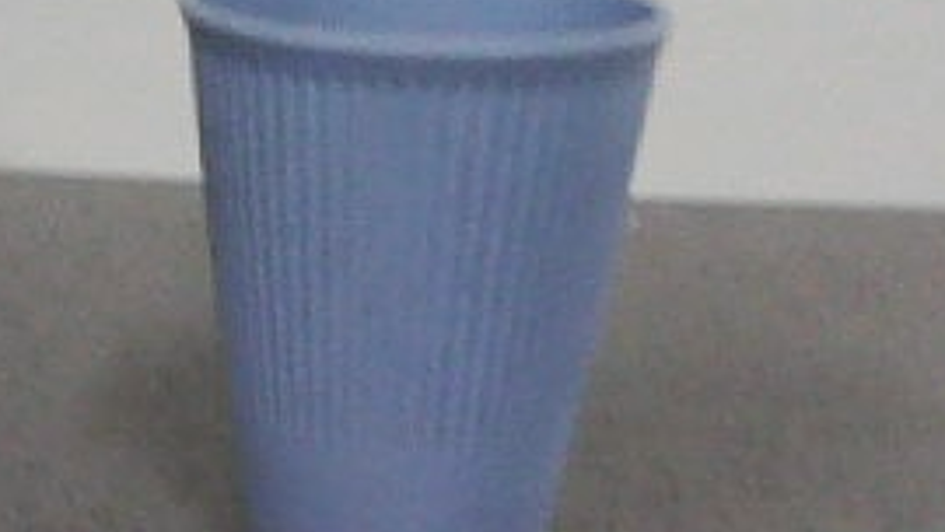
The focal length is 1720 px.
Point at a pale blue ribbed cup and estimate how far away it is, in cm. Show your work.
Location: (418, 288)
Edges: (215, 292), (607, 292)
Size in pixels = 607 - 215 = 392 px
Physical size ≈ 6.7 cm
Distance from the camera = focal length · physical size / size in pixels = 1720 · 6.7 / 392 = 29.4 cm
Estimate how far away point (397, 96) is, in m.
0.253
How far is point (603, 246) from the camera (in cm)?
28.6
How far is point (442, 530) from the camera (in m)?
0.298
